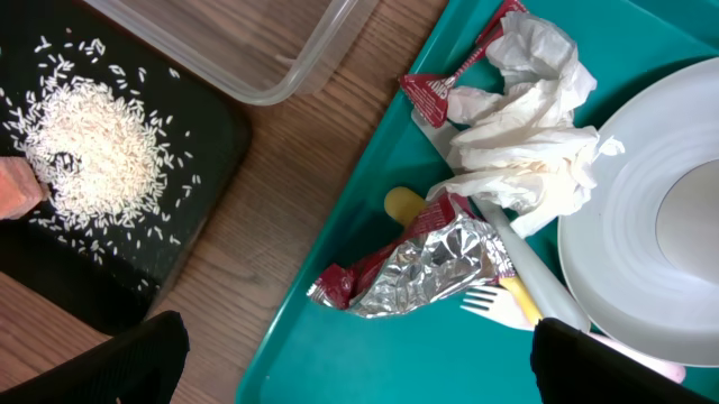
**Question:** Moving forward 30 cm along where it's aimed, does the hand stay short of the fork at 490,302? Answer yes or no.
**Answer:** No.

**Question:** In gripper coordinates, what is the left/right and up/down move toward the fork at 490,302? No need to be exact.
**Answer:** Shift 9 cm to the right and 10 cm down.

